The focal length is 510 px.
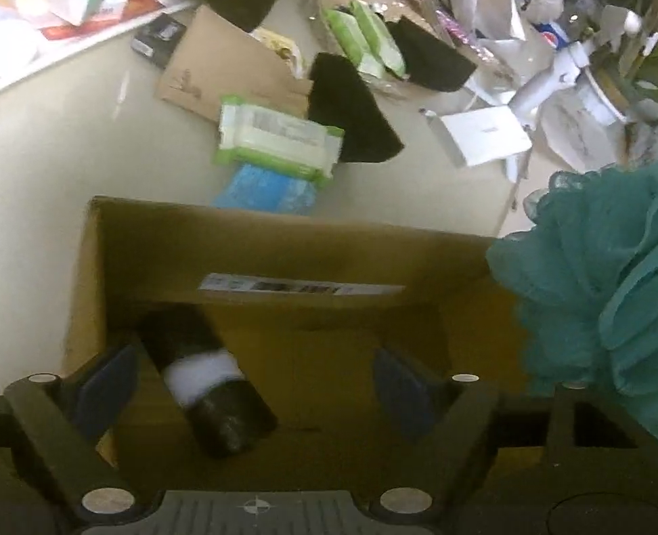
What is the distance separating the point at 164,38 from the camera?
1.409 ft

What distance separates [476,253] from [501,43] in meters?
0.652

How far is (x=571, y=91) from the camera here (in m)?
1.584

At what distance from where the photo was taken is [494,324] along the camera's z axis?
12.84 inches

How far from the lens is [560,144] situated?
4.354 ft

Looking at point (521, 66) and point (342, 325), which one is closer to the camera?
point (342, 325)

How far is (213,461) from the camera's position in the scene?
0.315 metres

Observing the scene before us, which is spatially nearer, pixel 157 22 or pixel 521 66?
pixel 157 22

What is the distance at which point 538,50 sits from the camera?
110.8 centimetres

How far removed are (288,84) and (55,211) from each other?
0.241 m

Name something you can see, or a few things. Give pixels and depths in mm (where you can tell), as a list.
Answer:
- open cardboard box (87,273): 172 mm
- cluttered counter (36,190): 332 mm
- white band (208,381)
- teal mesh bath pouf (646,298)

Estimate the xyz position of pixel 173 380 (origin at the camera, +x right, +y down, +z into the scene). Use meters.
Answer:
(-0.096, 0.072, 0.300)

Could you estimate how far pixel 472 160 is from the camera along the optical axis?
2.064 feet

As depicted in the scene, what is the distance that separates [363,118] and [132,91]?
22.2 cm

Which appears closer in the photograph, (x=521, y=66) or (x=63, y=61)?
(x=63, y=61)

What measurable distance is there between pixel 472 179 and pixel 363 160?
0.750 feet

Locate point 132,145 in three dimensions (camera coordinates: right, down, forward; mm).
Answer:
(-166, -103, 395)

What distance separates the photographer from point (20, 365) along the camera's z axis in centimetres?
28.3
